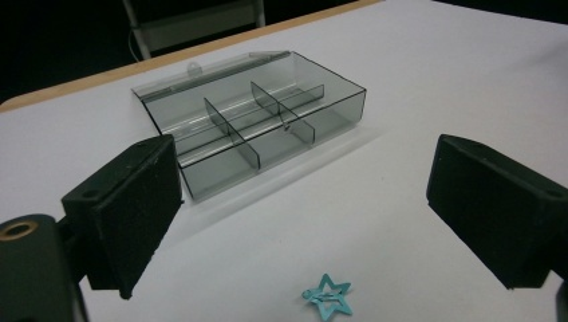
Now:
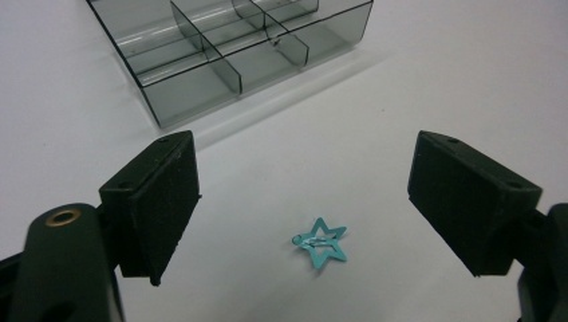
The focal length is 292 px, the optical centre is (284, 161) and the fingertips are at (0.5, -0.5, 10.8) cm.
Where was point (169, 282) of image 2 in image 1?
out of view
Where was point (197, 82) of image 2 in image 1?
[224, 161]
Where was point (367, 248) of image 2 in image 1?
[371, 303]
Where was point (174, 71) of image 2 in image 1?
[206, 153]
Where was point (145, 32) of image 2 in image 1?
[183, 122]
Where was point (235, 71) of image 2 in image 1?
[254, 152]
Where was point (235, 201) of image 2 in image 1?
[253, 261]
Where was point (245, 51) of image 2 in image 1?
[264, 135]
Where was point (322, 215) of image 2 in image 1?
[328, 272]
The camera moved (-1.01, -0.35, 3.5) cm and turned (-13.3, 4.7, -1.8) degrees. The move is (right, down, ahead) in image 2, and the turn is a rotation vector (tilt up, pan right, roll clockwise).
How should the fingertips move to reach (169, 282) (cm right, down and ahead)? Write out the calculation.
In image 1: out of view, so can't triangulate
Depth ≈ 14.7 cm
Right of the camera = (x - centre x) × depth / focal length = (169 - 284) × 14.7 / 292 = -5.8 cm
Down from the camera = (y - centre y) × depth / focal length = (282 - 161) × 14.7 / 292 = 6.1 cm
From the fingertips = (right, down, depth) - fingertips = (-5.8, 6.1, 14.7) - (0.5, -0.5, 10.8) = (-6.3, 6.6, 3.9) cm
Between the fingers? no
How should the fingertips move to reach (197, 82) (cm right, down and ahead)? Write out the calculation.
In image 1: (224, 161)
Lens distortion: small
With the camera's turn undone = (224, 161) rotated by (13.3, -4.7, 1.8) degrees = (197, 89)
Disparity in y = 89 - 82 = 7 px, too small to triangulate
Depth ≈ 18.5 cm
Right of the camera = (x - centre x) × depth / focal length = (197 - 284) × 18.5 / 292 = -5.5 cm
Down from the camera = (y - centre y) × depth / focal length = (82 - 161) × 18.5 / 292 = -5.0 cm
From the fingertips = (right, down, depth) - fingertips = (-5.5, -5.0, 18.5) - (0.5, -0.5, 10.8) = (-6.0, -4.5, 7.7) cm
Between the fingers? no
